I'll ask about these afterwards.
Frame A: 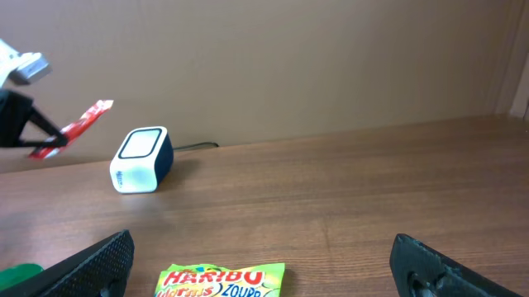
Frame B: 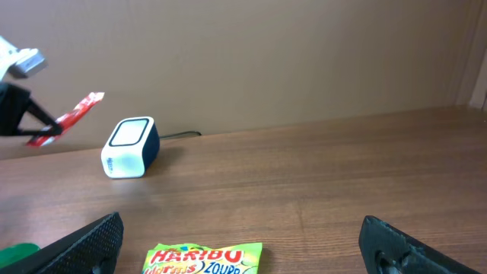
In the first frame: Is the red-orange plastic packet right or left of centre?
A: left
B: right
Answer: A
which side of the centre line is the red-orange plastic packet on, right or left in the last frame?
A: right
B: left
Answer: B
